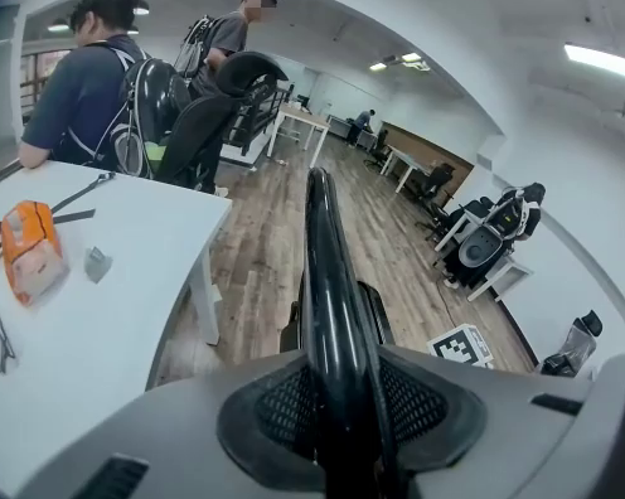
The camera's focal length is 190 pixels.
Input: Depth reading at the point at (429, 217)?
Output: roughly 3.53 meters
Input: Find the real distance, not the image one, between the point at (339, 175) and the point at (333, 96).
Output: roughly 3.94 meters
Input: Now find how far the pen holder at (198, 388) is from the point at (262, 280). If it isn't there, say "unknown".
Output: unknown
Input: Point to a chair, then give the depth in m. If it isn't there, say "unknown".
Output: (231, 105), 0.49 meters
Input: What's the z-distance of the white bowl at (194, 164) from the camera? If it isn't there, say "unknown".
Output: unknown
